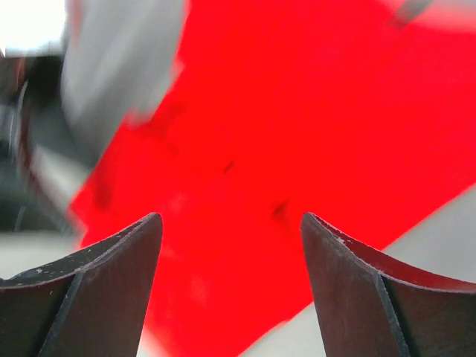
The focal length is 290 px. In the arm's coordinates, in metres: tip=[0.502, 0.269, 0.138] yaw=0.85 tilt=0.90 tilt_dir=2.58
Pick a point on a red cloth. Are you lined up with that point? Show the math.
Red cloth: pixel (329, 111)
Where the gripper would land, going straight down: (257, 205)
Gap right in the picture ≈ 0.061 m
Gap up in the picture ≈ 0.080 m
Picture right, in the arm's axes = (cos(yaw), sin(yaw)) = (cos(0.85), sin(0.85)) = (0.660, 0.751)
Picture up, in the arm's axes = (-sin(yaw), cos(yaw)) = (-0.751, 0.660)
Move = gap right × picture right + gap up × picture up = 0.061 × (0.660, 0.751) + 0.080 × (-0.751, 0.660) = (-0.020, 0.099) m
Target = tip + move = (0.502, 0.269) + (-0.020, 0.099) = (0.482, 0.368) m
Length of the move = √((-0.020)² + 0.099²) = 0.101 m
Lined up (within 0.02 m)? 0.101 ≥ 0.02, so no
